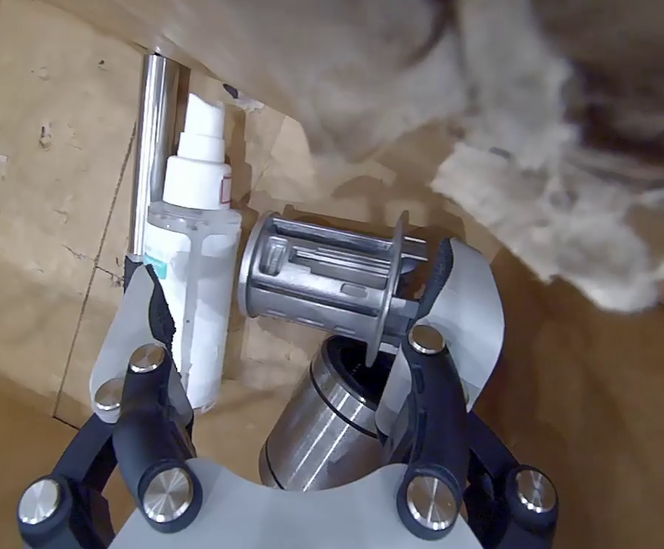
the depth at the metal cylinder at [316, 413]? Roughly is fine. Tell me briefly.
Somewhere near 15 cm.
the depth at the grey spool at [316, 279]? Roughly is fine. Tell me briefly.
Somewhere near 13 cm.
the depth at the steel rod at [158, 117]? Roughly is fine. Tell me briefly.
Somewhere near 14 cm.
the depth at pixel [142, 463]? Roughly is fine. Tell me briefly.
Somewhere near 7 cm.
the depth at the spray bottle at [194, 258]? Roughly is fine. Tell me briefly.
Somewhere near 14 cm.
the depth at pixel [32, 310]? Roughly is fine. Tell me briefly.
Somewhere near 19 cm.
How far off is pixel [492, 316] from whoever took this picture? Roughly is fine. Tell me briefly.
Roughly 9 cm.
